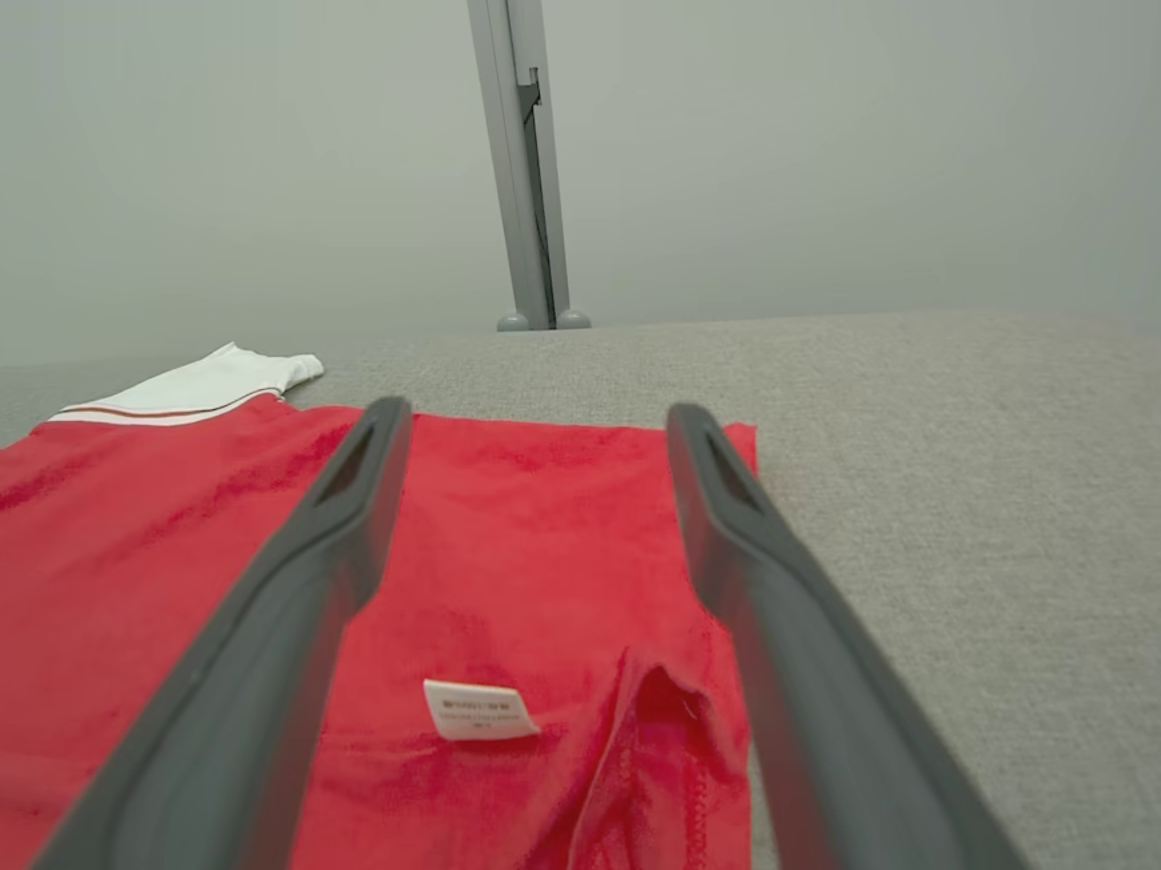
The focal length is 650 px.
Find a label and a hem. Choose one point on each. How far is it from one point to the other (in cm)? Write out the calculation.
Label: pixel (480, 709), depth ≈ 17.0 cm
Hem: pixel (723, 785), depth ≈ 16.7 cm
Offset across the image ≈ 6.6 cm
Depth offset = 17.0 - 16.7 = 0.3 cm
Straight-line distance = √(offset across the image² + depth offset²) = √(6.6² + 0.3²) = 6.6 cm
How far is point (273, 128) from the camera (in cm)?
67.2
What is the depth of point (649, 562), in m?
0.246
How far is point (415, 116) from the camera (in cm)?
64.9
